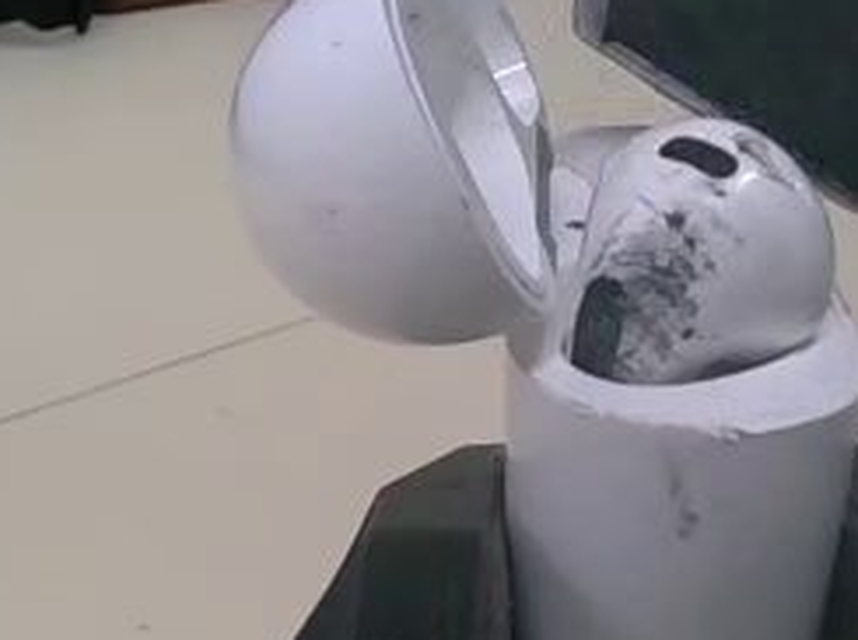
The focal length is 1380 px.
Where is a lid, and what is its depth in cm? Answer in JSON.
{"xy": [390, 131], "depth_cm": 6.7}
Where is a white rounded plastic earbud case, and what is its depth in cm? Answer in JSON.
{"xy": [677, 498], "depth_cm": 7.2}
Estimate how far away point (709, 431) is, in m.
0.07
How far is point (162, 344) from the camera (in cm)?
31.3
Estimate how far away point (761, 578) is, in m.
0.07
